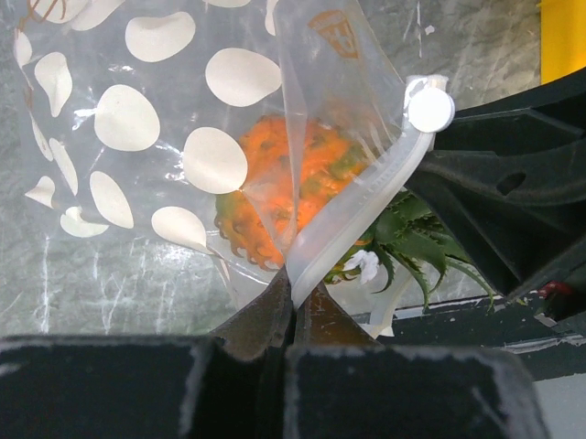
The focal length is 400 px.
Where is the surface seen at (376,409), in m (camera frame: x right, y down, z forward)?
(0.007, 0.015, 0.030)

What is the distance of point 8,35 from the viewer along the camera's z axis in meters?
0.317

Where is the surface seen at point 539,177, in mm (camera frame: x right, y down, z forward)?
(66, -11, 102)

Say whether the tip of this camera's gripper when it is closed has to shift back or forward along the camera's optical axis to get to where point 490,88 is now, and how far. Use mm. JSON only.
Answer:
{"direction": "forward", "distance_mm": 180}

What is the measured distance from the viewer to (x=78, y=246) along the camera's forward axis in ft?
1.216

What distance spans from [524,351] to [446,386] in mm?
461

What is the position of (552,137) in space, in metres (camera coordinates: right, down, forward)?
(0.087, -0.027, 0.126)

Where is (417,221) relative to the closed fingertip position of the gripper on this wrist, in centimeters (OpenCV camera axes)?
(6.4, -1.7, 6.3)

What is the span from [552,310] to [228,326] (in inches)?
4.69

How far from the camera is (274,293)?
108 millimetres

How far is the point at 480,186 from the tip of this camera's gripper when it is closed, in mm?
69

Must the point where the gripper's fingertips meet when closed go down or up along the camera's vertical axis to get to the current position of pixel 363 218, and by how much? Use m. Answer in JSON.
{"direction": "up", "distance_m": 0.019}

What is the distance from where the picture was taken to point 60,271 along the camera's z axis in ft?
1.243

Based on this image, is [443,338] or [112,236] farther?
[443,338]

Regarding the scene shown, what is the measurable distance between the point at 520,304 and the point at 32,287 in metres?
0.480

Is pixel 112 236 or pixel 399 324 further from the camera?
pixel 399 324

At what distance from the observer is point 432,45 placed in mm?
318

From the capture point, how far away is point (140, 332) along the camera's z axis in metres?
0.401

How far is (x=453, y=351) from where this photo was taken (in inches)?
1.30

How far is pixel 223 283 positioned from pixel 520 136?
0.303 metres

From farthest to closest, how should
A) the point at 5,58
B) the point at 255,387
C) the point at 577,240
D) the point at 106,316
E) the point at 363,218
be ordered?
the point at 106,316
the point at 5,58
the point at 363,218
the point at 577,240
the point at 255,387

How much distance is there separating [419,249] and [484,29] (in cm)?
22.0

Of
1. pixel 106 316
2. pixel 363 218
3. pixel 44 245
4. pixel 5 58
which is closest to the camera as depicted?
pixel 363 218

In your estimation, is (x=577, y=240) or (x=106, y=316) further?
(x=106, y=316)

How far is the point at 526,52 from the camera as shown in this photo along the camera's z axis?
0.320 m

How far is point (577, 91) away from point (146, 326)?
15.50 inches

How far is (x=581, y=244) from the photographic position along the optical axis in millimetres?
97
